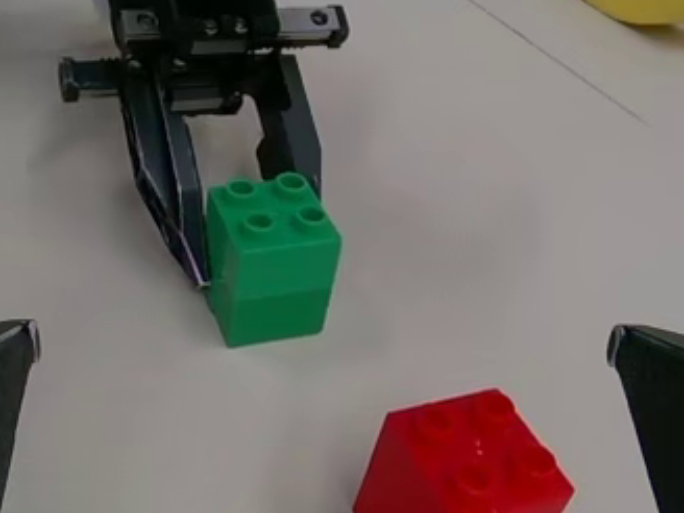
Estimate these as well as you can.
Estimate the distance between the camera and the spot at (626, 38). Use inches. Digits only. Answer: 20.1
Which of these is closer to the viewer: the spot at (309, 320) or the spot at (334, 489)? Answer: spot at (334, 489)
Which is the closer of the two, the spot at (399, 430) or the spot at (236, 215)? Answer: spot at (399, 430)
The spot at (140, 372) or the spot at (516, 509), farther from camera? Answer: spot at (140, 372)
